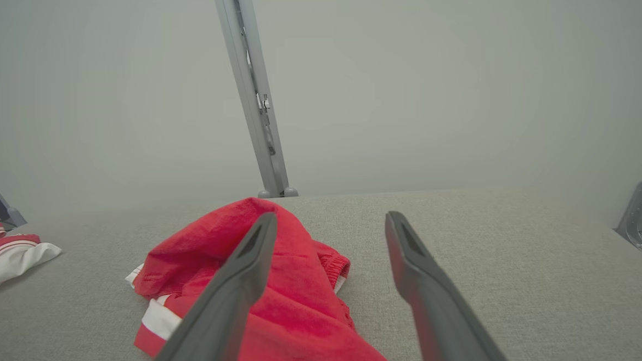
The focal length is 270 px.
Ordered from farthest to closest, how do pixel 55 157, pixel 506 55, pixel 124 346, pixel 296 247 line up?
pixel 55 157, pixel 506 55, pixel 124 346, pixel 296 247

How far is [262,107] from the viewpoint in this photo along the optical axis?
0.70 metres

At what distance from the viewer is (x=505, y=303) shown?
0.24m

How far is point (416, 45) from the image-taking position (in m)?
0.59

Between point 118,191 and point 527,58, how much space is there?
1161 millimetres

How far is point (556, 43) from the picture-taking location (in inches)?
21.57

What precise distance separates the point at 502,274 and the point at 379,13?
54.6cm

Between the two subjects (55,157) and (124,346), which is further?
(55,157)

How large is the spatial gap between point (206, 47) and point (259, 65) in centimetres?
12.7

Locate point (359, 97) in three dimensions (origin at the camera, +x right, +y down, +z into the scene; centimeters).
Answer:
(9.0, -19.8, 65.9)

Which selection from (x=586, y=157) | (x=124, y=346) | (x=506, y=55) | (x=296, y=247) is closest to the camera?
(x=296, y=247)

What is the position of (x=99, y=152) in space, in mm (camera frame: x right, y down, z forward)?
(-657, -82, 804)

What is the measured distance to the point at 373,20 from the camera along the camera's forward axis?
1.918 ft

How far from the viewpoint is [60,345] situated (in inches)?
9.76

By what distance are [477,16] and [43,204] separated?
1.41 m

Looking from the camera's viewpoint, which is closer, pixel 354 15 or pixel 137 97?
pixel 354 15

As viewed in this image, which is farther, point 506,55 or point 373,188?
point 373,188

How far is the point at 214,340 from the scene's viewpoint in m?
0.06

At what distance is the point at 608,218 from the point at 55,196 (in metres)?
1.72

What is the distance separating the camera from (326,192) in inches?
31.12

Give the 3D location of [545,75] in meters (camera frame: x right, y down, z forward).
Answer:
(0.489, -0.230, 0.578)

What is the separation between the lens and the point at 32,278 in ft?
1.14

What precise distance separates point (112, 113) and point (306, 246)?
802 millimetres
